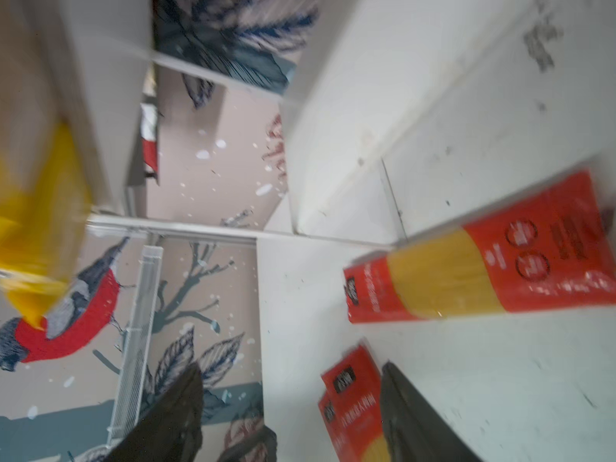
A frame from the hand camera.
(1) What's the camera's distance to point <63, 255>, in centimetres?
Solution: around 13.1 cm
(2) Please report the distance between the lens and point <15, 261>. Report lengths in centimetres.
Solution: around 9.8 cm
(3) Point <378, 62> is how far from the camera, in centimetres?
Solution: around 18.0 cm
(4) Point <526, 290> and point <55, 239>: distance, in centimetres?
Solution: around 31.1 cm
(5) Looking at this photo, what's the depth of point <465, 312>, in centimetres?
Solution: around 26.0 cm
